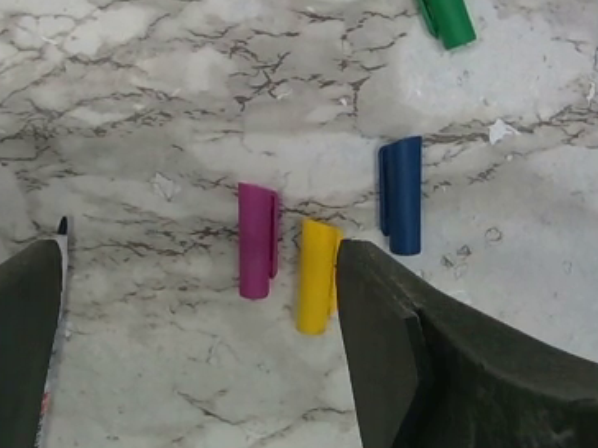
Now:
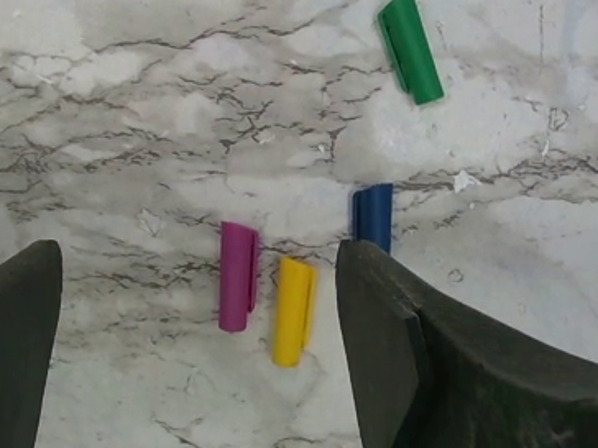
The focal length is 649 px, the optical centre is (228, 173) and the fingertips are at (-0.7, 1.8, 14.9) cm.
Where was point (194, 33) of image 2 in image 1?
out of view
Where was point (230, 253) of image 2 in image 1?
[249, 218]
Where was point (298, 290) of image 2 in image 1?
[322, 255]
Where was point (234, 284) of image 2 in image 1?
[253, 251]
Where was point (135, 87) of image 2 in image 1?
[143, 44]
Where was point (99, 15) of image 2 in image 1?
out of view
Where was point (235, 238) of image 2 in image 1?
[253, 202]
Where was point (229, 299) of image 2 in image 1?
[249, 266]
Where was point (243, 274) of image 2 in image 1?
[264, 240]
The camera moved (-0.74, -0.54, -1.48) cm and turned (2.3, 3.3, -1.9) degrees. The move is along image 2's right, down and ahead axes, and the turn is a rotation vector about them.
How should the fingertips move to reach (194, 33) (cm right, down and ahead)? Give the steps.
In image 1: out of view, so can't triangulate
Depth ≈ 25.2 cm
Right of the camera = (x − centre x) × depth ÷ focal length = (194 − 228) × 25.2 ÷ 649 = -1.3 cm
Down from the camera = (y − centre y) × depth ÷ focal length = (33 − 173) × 25.2 ÷ 649 = -5.4 cm
Offset = (right, down, depth) − fingertips = (-1.3, -5.4, 25.2) − (-0.7, 1.8, 14.9) = (-0.6, -7.2, 10.3) cm
Between the fingers? no
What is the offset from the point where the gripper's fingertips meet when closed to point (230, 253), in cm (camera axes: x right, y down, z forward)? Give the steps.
In image 1: (249, 218)
Lens distortion: small
With the camera's turn undone = (249, 218) rotated by (-2.3, -3.3, 1.9) degrees = (210, 244)
Shift in x = 210 − 230 = -20 px
Pixels from centre = 210 − 228 = -18 px
Depth = (focal length × move right − pixels from centre × move ahead) ÷ shift = (649 × (-0.74) − (-18) × (-1.48)) ÷ (-20) = (-480.26 − 26.64) ÷ (-20) = -506.9 ÷ (-20) = 25.3 cm
Right of the camera = (x − centre x) × depth ÷ focal length = (230 − 228) × 25.3 ÷ 649 = 0.1 cm
Down from the camera = (y − centre y) × depth ÷ focal length = (253 − 173) × 25.3 ÷ 649 = 3.1 cm
Offset = (right, down, depth) − fingertips = (0.1, 3.1, 25.3) − (-0.7, 1.8, 14.9) = (0.8, 1.3, 10.4) cm
Between the fingers? no
